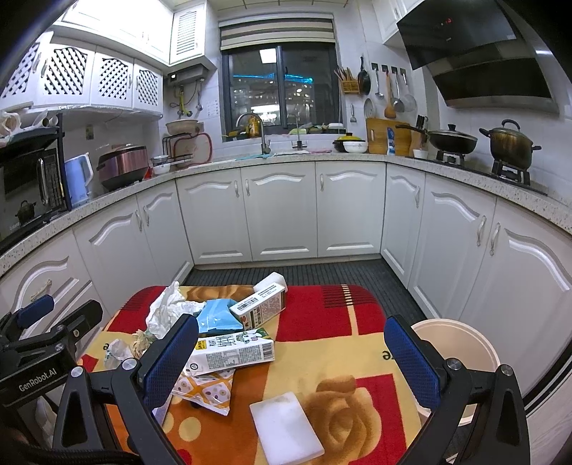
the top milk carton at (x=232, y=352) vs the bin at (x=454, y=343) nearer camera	the top milk carton
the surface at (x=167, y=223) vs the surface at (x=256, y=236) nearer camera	the surface at (x=167, y=223)
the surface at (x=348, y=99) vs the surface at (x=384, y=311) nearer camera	the surface at (x=384, y=311)
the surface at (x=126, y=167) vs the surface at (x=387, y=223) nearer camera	the surface at (x=126, y=167)
